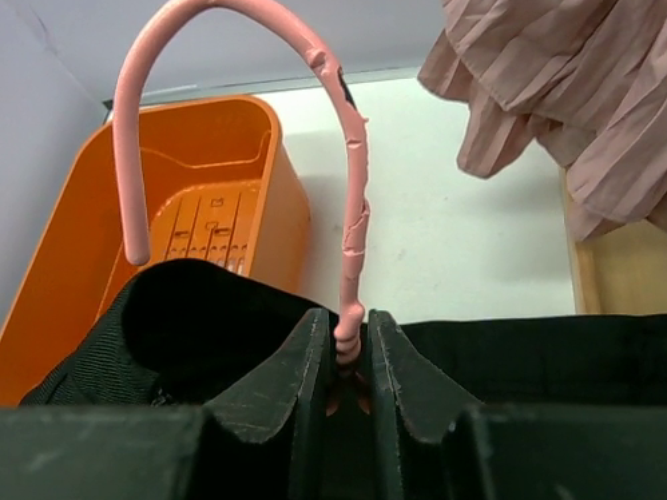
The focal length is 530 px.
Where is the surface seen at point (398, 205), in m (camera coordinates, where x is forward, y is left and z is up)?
(0.667, -0.083, 0.057)

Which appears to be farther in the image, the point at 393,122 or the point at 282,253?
the point at 393,122

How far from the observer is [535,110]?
0.369m

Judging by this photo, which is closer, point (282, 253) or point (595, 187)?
point (595, 187)

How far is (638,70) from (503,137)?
0.110m

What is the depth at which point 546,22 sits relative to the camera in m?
0.295

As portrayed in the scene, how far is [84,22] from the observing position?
826mm

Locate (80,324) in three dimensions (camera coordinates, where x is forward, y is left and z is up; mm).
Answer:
(641, 304, -89)

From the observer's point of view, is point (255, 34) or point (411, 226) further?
point (255, 34)

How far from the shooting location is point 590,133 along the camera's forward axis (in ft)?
1.217

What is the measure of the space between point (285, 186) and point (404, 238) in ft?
0.524

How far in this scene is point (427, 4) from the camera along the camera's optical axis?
68.9 centimetres

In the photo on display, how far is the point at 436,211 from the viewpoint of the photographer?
2.115 ft

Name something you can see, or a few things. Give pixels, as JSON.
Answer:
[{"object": "hook", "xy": [353, 170]}]

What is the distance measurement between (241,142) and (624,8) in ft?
1.575

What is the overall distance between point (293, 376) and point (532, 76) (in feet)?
1.040

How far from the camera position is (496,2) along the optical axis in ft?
0.993

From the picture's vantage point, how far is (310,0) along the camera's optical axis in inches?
28.20
